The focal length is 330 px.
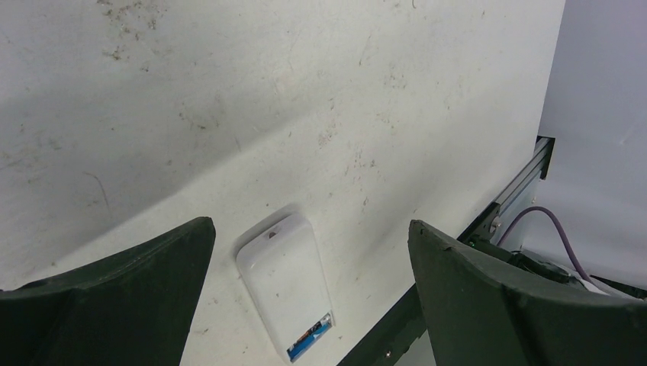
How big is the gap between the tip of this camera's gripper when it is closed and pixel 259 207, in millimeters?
67

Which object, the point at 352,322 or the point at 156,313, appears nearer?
the point at 156,313

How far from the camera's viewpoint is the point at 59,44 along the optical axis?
4.71 inches

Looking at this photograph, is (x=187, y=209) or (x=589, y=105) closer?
(x=187, y=209)

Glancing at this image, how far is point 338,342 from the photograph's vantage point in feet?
1.103

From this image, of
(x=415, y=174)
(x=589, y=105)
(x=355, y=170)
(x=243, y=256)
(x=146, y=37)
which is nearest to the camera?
(x=146, y=37)

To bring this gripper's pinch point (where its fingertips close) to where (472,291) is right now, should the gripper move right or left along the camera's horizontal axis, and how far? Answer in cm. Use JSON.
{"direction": "right", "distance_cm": 4.4}

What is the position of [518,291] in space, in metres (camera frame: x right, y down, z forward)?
(0.042, 0.022, 0.070)

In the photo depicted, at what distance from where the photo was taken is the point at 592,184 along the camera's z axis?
1.951 feet

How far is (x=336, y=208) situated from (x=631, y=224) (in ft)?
2.048

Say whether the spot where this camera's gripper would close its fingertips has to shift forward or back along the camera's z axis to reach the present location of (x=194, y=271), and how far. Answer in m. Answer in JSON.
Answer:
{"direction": "back", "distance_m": 0.023}

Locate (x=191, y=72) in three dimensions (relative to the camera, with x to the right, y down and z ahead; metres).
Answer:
(-0.061, -0.053, 0.153)

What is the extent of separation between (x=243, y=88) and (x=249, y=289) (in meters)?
0.124

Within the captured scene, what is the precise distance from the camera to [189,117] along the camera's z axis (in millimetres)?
160

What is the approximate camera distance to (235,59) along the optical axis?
16.5cm

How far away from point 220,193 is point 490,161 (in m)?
0.385

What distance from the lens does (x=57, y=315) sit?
0.204ft

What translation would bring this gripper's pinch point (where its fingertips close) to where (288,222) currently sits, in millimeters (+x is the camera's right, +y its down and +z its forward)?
(-16, 6, 67)

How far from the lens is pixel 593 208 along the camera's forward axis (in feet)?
2.005

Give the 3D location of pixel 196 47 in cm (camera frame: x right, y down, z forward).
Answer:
(-5.8, -6.4, 15.1)

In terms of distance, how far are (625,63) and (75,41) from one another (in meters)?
0.649

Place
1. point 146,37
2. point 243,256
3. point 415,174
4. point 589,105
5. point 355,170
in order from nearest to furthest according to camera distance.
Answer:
1. point 146,37
2. point 243,256
3. point 355,170
4. point 415,174
5. point 589,105

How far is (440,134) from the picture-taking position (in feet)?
1.080

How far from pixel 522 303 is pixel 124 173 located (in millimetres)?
157

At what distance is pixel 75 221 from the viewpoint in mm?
142

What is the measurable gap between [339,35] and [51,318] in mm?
195

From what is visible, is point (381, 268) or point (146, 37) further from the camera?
point (381, 268)
